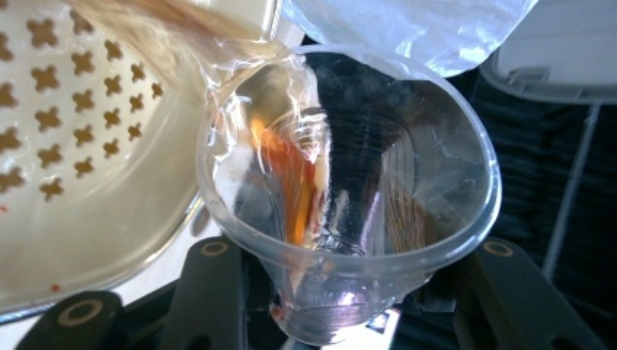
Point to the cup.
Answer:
[349,197]

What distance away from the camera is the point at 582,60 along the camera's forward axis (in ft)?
0.869

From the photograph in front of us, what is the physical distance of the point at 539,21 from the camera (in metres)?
0.295

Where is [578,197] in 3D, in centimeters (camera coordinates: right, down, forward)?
(186.2, 15.8, 215.9)

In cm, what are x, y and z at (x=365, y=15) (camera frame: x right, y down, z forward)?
(4.0, -10.8, 21.5)

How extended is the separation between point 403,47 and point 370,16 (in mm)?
33

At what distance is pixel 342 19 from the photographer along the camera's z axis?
22.6cm

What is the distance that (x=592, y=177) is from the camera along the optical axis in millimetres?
2155

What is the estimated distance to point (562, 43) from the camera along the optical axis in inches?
10.95

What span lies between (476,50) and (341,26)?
0.315ft

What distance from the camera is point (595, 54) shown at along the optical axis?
0.262 metres

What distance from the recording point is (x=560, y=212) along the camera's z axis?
2.167 meters

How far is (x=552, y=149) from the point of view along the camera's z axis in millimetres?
2252

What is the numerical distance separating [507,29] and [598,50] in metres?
0.143
